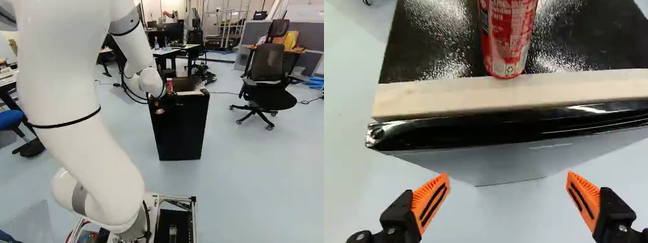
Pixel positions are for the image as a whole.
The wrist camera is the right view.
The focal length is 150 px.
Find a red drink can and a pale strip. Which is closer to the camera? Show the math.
Red drink can: at (507, 34), depth ≈ 15.1 cm
Pale strip: at (565, 89), depth ≈ 20.7 cm
Comparison: 15.1 < 20.7
Closer to the camera: red drink can
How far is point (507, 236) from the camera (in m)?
0.836
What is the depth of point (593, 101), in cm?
20.7
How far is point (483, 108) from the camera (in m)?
0.189
